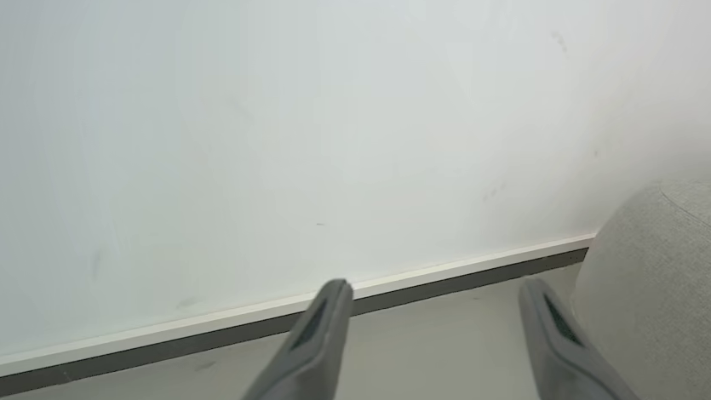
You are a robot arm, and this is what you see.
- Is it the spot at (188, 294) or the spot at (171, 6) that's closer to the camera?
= spot at (171, 6)
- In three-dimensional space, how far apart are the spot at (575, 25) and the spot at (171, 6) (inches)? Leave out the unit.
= 20
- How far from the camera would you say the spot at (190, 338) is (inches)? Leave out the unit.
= 26
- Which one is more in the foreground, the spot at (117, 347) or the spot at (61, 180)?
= spot at (61, 180)
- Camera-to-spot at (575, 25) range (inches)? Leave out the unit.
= 22
